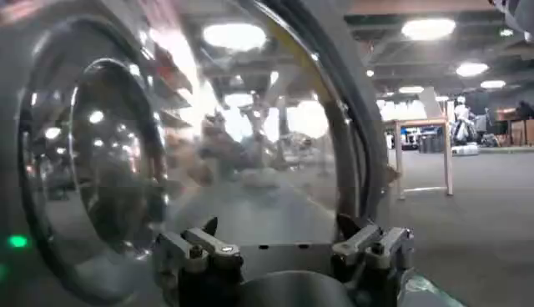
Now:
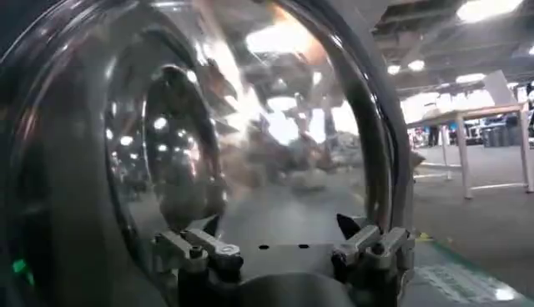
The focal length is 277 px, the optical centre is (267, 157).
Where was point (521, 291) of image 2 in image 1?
[432, 282]
